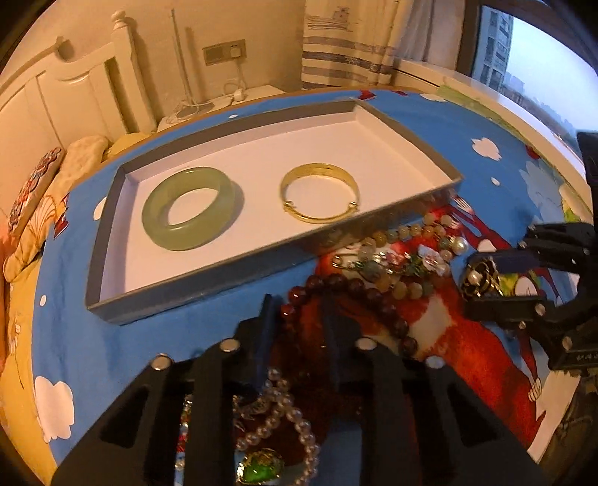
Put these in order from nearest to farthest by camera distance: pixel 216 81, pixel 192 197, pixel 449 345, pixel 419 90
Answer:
pixel 449 345 → pixel 192 197 → pixel 419 90 → pixel 216 81

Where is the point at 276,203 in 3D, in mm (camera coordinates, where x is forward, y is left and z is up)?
(176, 17, 33)

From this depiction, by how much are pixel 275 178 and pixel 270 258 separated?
0.094 m

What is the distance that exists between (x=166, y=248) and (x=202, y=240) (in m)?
0.029

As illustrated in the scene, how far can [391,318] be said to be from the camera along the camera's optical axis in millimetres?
115

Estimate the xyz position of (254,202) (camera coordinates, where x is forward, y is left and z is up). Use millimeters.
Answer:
(177, 34, 34)

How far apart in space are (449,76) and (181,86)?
3.095ft

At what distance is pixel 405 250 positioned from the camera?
5.85 inches

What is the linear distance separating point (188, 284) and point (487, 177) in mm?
326

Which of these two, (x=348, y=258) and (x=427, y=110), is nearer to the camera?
(x=348, y=258)

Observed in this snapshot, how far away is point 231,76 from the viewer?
75.4cm

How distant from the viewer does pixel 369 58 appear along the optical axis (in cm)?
51.4

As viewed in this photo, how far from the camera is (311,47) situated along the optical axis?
571 millimetres

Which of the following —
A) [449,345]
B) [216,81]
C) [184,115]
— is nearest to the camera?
[449,345]

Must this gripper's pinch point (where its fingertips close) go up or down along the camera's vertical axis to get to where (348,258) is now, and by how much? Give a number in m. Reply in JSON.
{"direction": "up", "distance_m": 0.027}

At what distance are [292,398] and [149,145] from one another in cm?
33.3

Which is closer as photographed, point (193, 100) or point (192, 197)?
point (192, 197)

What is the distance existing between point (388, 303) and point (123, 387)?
0.174 meters

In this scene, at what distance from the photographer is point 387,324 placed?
0.118 m

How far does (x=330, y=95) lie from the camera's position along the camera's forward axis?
320 mm

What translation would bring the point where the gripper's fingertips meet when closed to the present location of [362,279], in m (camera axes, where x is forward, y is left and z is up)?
(0.002, -0.039, 0.015)

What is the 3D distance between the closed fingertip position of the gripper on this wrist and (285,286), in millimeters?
15

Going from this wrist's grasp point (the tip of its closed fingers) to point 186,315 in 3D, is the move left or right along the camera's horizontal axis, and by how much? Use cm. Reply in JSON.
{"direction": "left", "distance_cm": 6.8}

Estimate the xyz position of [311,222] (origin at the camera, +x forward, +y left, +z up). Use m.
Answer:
(0.161, -0.010, 0.016)

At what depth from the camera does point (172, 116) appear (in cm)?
70.4

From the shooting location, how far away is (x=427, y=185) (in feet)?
0.613

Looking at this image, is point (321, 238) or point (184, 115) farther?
point (184, 115)
